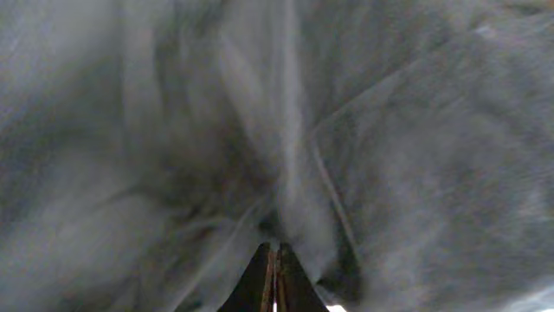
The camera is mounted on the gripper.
<question>What distance separates the spot at (183, 242) from the camera?
A) 127 mm
B) 217 mm
C) 370 mm</question>
<answer>A) 127 mm</answer>
<question>What distance separates the spot at (39, 242) from the camera?
A) 98 mm
B) 145 mm
C) 215 mm
D) 318 mm</question>
<answer>A) 98 mm</answer>
<question>What distance separates the spot at (174, 255) from the camera?
A) 124 mm
B) 67 mm</question>
<answer>A) 124 mm</answer>
